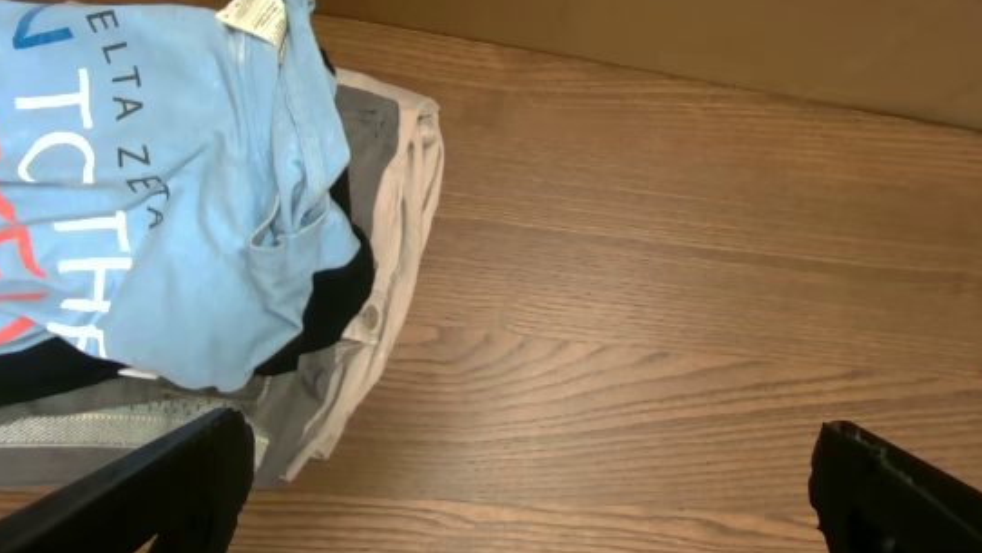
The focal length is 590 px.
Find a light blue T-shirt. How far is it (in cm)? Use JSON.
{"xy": [153, 225], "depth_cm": 30.3}
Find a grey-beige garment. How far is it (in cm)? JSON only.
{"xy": [71, 430], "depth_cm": 35.2}
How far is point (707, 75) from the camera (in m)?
0.55
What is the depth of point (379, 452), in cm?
42.0
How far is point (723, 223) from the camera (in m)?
0.52
